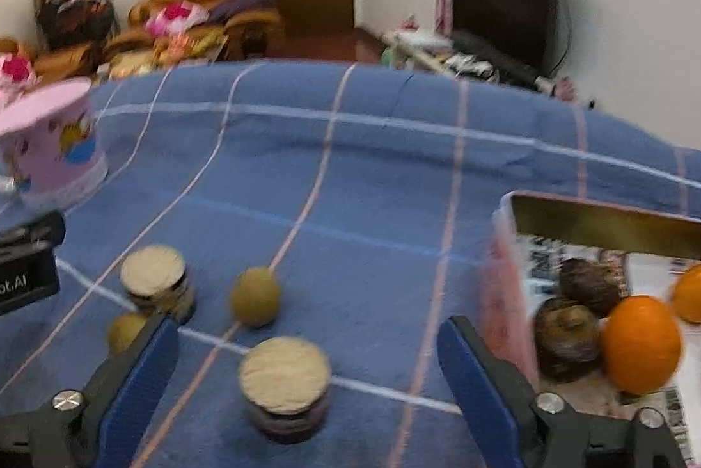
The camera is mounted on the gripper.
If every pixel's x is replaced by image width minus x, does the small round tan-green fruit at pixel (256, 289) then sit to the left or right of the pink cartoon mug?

Left

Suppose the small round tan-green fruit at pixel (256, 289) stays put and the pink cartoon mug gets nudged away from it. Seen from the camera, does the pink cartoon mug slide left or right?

Left

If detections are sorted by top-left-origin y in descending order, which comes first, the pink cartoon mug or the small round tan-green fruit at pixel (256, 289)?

The small round tan-green fruit

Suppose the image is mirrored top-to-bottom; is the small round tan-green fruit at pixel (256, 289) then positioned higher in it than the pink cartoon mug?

Yes

